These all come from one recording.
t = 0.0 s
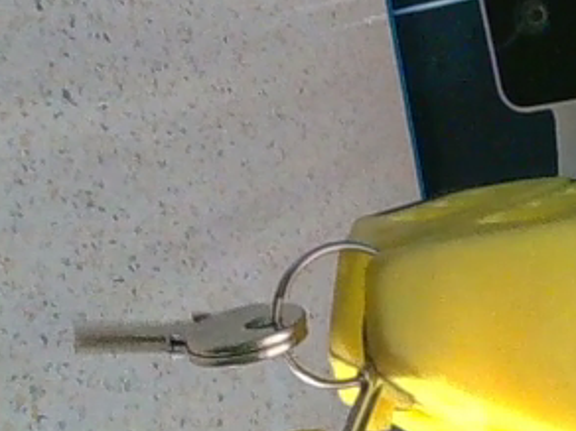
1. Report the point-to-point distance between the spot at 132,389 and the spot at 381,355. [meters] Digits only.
0.200
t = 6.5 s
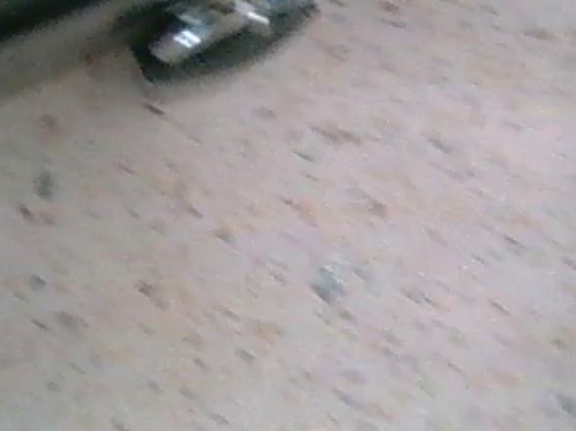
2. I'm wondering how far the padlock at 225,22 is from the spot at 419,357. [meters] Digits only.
0.088
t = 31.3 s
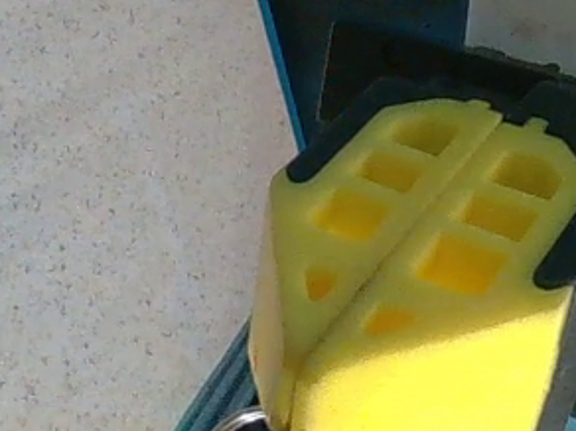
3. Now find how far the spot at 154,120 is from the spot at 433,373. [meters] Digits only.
0.442
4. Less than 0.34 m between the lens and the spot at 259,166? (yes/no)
No
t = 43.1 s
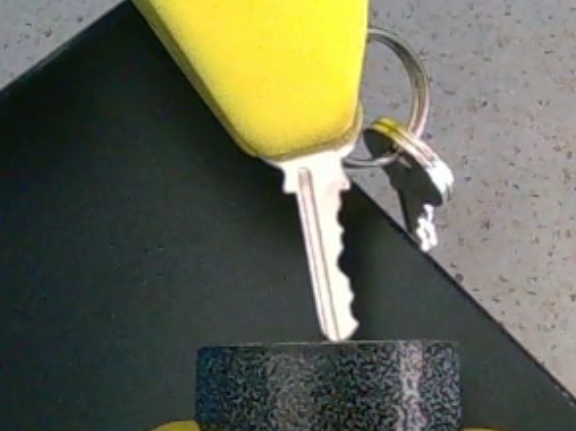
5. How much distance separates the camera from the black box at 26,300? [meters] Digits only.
0.123
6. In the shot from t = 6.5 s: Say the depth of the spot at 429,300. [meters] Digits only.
0.179
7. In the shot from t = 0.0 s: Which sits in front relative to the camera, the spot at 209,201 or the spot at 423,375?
spot at 423,375
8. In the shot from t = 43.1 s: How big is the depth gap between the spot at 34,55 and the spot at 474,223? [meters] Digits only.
0.087
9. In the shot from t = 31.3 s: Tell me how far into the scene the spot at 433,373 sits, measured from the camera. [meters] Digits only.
0.098
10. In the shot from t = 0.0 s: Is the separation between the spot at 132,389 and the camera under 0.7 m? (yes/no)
Yes
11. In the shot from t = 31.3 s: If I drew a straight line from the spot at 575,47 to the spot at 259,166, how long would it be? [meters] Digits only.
0.510
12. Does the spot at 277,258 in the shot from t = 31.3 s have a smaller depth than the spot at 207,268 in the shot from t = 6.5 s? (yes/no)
Yes
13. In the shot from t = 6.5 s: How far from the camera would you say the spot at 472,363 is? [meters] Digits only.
0.184
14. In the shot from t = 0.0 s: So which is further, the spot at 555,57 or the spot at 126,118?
spot at 126,118
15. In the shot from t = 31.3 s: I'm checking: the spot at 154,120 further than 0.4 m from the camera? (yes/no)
Yes
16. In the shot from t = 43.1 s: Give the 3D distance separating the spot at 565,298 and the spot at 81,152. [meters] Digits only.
0.204
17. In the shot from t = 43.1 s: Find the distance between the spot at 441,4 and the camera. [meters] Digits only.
0.340
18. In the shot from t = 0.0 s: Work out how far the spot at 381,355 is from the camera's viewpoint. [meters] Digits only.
0.100
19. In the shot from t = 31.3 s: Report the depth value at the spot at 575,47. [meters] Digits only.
0.156
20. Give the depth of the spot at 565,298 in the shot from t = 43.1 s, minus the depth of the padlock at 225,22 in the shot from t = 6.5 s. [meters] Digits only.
0.115
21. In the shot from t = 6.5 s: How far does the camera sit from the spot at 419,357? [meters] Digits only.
0.180
